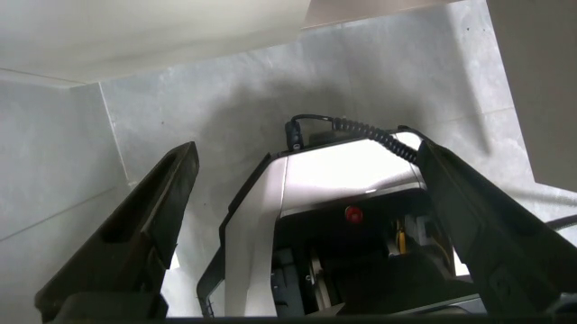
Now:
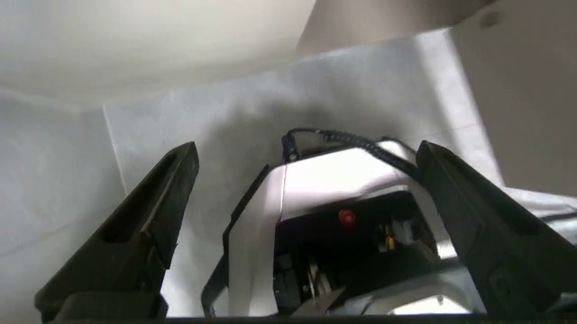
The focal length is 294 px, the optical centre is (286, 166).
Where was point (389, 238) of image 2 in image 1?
[400, 234]
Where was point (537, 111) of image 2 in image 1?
out of view
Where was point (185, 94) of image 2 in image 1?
[184, 69]
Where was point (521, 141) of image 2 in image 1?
[565, 134]
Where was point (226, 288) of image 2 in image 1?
[223, 281]
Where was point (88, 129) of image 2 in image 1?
[81, 106]
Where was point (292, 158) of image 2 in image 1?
[296, 148]
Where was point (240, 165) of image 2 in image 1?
[244, 147]
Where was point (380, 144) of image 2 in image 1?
[395, 136]
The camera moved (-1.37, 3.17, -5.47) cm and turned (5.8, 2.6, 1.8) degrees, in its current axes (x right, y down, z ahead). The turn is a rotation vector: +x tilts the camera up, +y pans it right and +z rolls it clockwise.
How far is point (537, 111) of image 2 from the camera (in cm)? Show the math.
In image 1: out of view, so can't triangulate
Depth ≈ 51.3 cm
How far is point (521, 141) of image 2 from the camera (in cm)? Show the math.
In image 1: (565, 134)
Lens distortion: small
Without the rotation = (565, 134) rotated by (-5.8, -2.6, -1.8) degrees = (538, 156)
Parallax in x = 538 − 521 = 17 px
Pixels from centre = 538 − 286 = 252 px
Depth = (focal length × move right − pixels from centre × move ahead) ÷ parallax = (294 × (-1.37) − 252 × (-5.47)) ÷ 17 = (-402.78 − (-1378.44)) ÷ 17 = 975.66 ÷ 17 = 57.4 cm
